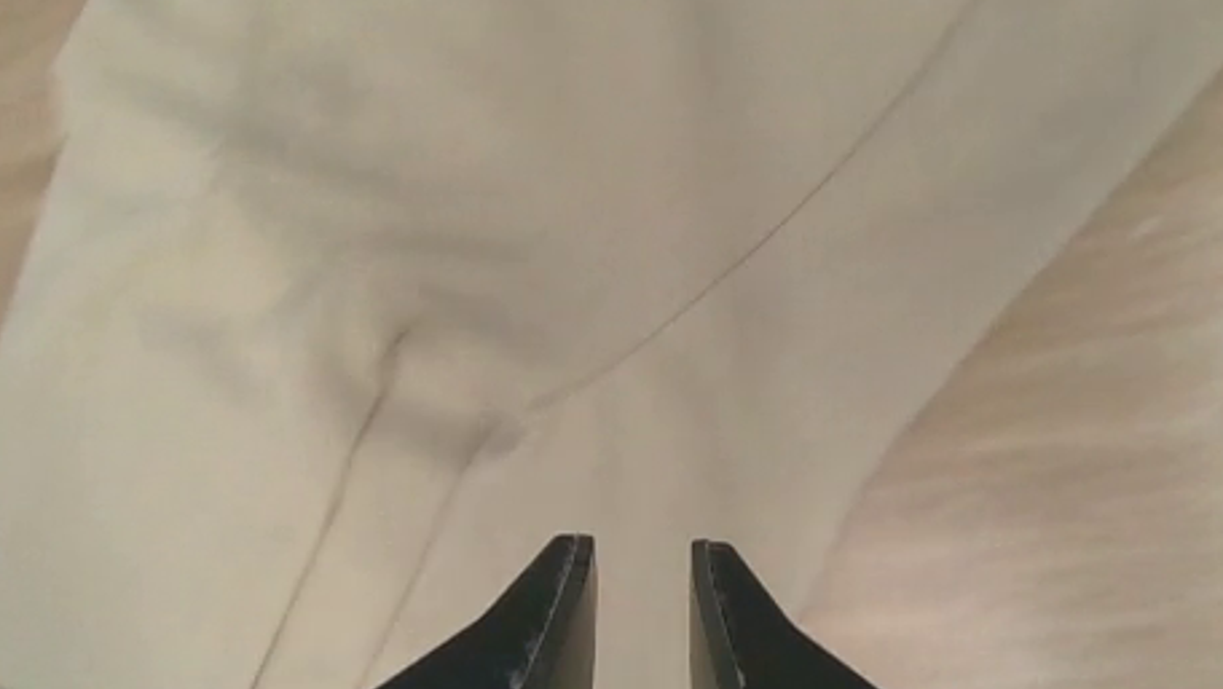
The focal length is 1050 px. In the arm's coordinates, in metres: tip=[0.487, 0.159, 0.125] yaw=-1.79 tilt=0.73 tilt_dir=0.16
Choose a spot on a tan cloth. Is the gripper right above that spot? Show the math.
Tan cloth: at (553, 164)
Where the gripper would land: (784, 430)
Error right in the picture: about -0.056 m
Error up in the picture: about 0.061 m
Picture right, in the arm's axes = (cos(yaw), sin(yaw)) = (cos(-1.79), sin(-1.79)) = (-0.217, -0.976)
Picture up, in the arm's axes = (-sin(yaw), cos(yaw)) = (0.976, -0.217)
Move = error right * picture right + error up * picture up = -0.056 * (-0.217, -0.976) + 0.061 * (0.976, -0.217) = (0.072, 0.041) m
Target = tip + move = (0.487, 0.159) + (0.072, 0.041) = (0.559, 0.200) m
Length of the move = sqrt(0.072^2 + 0.041^2) = 0.083 m
Lined up (within 0.02 m)? 0.083 >= 0.02, so no
